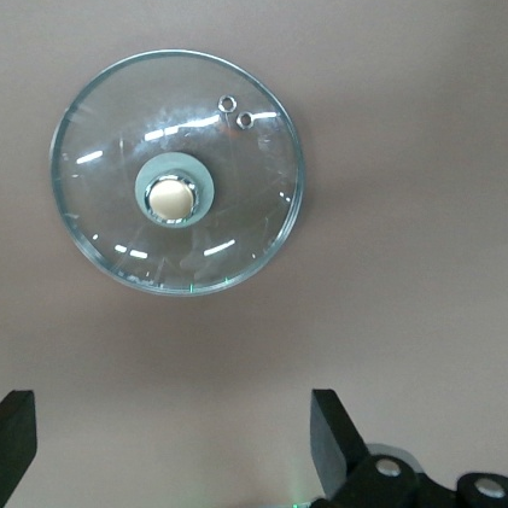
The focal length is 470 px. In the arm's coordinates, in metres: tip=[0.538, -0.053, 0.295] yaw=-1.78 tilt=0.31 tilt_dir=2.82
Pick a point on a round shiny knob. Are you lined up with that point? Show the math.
Round shiny knob: pixel (169, 197)
Going straight down, the gripper lands at: (202, 175)
Offset right in the picture ~ -0.027 m
Offset up in the picture ~ -0.009 m
Picture right, in the arm's axes = (cos(yaw), sin(yaw)) = (cos(-1.78), sin(-1.78)) = (-0.208, -0.978)
Picture up, in the arm's axes = (-sin(yaw), cos(yaw)) = (0.978, -0.208)
Move = offset right * picture right + offset up * picture up = -0.027 * (-0.208, -0.978) + (-0.009) * (0.978, -0.208) = (-0.003, 0.028) m
Target = tip + move = (0.538, -0.053) + (-0.003, 0.028) = (0.535, -0.025) m
Distance to move = sqrt((-0.003)**2 + 0.028**2) = 0.028 m
Lined up (within 0.02 m)? 0.028 >= 0.02, so no
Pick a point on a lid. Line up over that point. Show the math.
Lid: pixel (177, 167)
Going straight down, the gripper lands at: (202, 175)
Offset right in the picture ~ -0.020 m
Offset up in the picture ~ 0.009 m
Picture right, in the arm's axes = (cos(yaw), sin(yaw)) = (cos(-1.78), sin(-1.78)) = (-0.208, -0.978)
Picture up, in the arm's axes = (-sin(yaw), cos(yaw)) = (0.978, -0.208)
Move = offset right * picture right + offset up * picture up = -0.020 * (-0.208, -0.978) + 0.009 * (0.978, -0.208) = (0.013, 0.018) m
Target = tip + move = (0.538, -0.053) + (0.013, 0.018) = (0.551, -0.035) m
Distance to move = sqrt(0.013**2 + 0.018**2) = 0.022 m
Lined up to begin with (within 0.02 m)? 0.022 >= 0.02, so no
